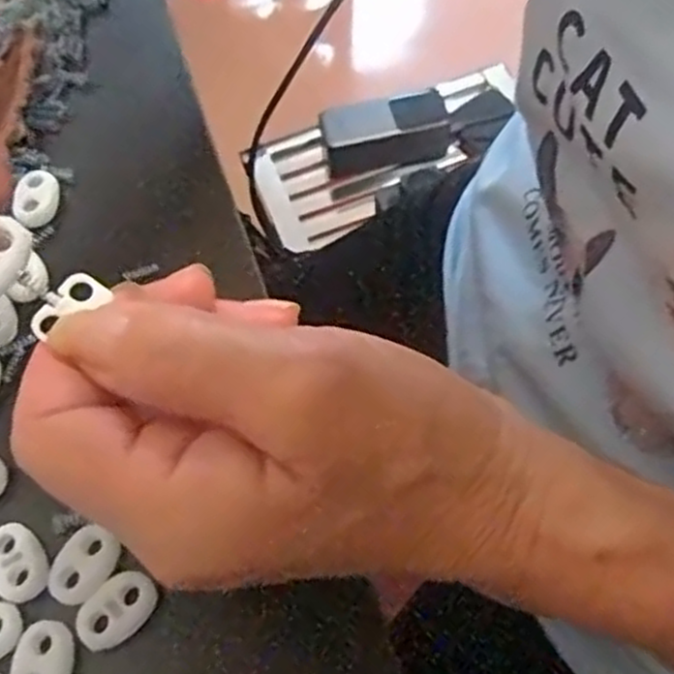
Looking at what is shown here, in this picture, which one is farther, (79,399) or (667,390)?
(667,390)

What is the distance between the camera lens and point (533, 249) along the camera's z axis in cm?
31.0

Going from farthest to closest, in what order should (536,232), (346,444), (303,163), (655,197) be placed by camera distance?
1. (303,163)
2. (536,232)
3. (655,197)
4. (346,444)

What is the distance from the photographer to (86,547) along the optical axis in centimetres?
21.4

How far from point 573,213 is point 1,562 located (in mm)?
209

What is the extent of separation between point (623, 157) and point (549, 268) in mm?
95

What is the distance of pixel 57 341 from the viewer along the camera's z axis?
0.172 metres

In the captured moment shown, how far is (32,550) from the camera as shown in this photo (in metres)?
0.215

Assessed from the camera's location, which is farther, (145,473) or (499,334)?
(499,334)

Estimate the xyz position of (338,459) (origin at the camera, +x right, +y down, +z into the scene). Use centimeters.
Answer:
(0.0, 2.4, 15.2)

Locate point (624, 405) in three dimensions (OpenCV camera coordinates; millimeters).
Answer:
(100, 24, 270)

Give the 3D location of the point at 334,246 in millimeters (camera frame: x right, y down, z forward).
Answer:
(-3, -93, 805)

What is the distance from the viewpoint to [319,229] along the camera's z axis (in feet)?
2.664

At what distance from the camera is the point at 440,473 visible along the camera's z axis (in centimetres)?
16.1

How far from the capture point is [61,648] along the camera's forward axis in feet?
0.660

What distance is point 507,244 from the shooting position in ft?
1.063

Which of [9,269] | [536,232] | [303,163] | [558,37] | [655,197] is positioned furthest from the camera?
[303,163]

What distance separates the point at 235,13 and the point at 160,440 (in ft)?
4.849

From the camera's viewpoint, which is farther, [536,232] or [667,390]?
[536,232]

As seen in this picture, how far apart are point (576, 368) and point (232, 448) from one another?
0.546 ft

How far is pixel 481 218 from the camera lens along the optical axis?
1.136 feet

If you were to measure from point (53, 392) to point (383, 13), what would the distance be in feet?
5.433

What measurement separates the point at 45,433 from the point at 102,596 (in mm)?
66
